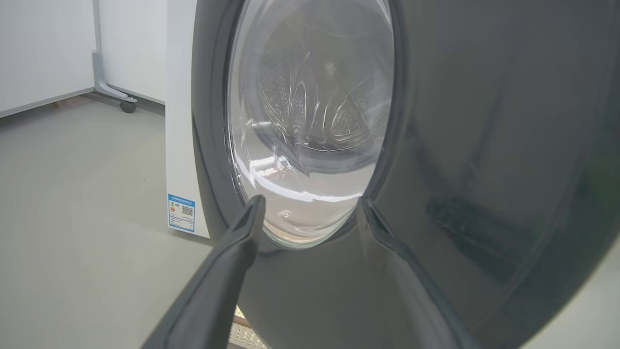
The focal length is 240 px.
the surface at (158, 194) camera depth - 72 cm
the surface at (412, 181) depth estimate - 11 cm
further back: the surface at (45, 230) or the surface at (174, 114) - the surface at (45, 230)
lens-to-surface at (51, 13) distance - 73 cm
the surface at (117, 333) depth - 41 cm
